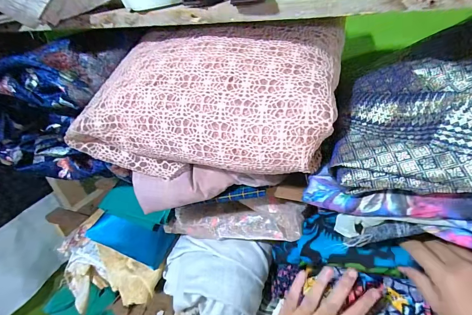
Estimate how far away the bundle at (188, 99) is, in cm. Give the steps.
Endpoints: (68, 127), (337, 118)
Actual size ≈ 35.5 cm
Size in pixels = √((337 − 68)² + (127 − 118)²) = 269 px
Focal length ≈ 290 px
Distance = focal length × actual size ÷ size in pixels = 290 × 35.5 ÷ 269 = 38.3 cm
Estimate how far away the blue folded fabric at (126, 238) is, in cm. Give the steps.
Endpoints: (97, 220), (167, 254)
Actual size ≈ 14.1 cm
Size in pixels = √((167 − 97)² + (254 − 220)²) = 78 px
Distance = focal length × actual size ÷ size in pixels = 290 × 14.1 ÷ 78 = 52.4 cm
